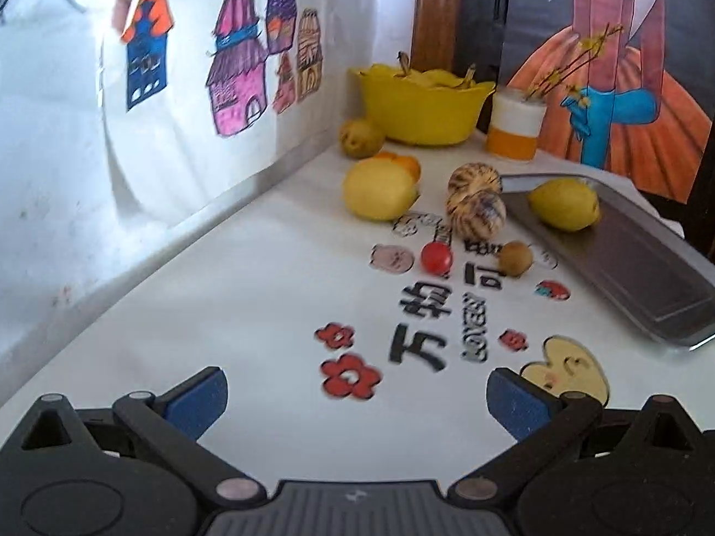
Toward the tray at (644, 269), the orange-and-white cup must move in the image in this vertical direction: down.
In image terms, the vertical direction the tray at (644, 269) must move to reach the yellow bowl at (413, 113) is up.
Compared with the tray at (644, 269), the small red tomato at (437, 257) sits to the left in the photo.
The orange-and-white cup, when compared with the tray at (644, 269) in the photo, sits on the left.
